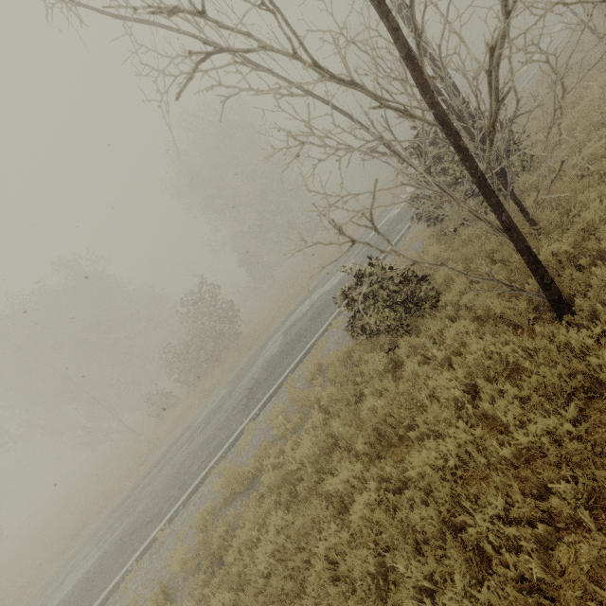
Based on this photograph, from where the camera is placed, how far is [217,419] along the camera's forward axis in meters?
12.1

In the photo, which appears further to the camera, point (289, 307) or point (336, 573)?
point (289, 307)

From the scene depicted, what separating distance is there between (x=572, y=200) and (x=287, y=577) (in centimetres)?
817

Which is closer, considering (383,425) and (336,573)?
(336,573)

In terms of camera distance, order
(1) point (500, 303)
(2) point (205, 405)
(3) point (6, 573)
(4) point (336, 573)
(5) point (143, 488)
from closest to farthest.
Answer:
(4) point (336, 573), (1) point (500, 303), (5) point (143, 488), (2) point (205, 405), (3) point (6, 573)

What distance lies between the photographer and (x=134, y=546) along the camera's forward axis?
883 centimetres

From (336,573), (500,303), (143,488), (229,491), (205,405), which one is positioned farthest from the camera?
(205,405)

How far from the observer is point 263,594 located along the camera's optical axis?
4211 millimetres

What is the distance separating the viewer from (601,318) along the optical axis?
12.9 ft

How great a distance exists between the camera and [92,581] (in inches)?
355

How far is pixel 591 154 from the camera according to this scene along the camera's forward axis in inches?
269

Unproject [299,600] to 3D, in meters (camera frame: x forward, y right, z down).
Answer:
(3.92, -0.04, 3.85)

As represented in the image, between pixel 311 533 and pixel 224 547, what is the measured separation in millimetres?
2614

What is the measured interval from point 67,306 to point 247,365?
21.3m

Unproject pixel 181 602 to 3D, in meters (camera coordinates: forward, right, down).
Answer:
(5.87, -2.36, 5.81)

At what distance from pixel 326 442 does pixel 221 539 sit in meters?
2.82

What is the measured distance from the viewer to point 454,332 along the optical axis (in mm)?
5531

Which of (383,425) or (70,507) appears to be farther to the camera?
(70,507)

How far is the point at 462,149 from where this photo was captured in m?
3.83

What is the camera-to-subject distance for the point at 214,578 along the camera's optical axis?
546 centimetres

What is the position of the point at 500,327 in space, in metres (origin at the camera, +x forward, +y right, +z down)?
(5.31, 3.46, 0.42)

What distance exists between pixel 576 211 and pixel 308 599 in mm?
7378

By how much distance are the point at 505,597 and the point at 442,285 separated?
5.68m
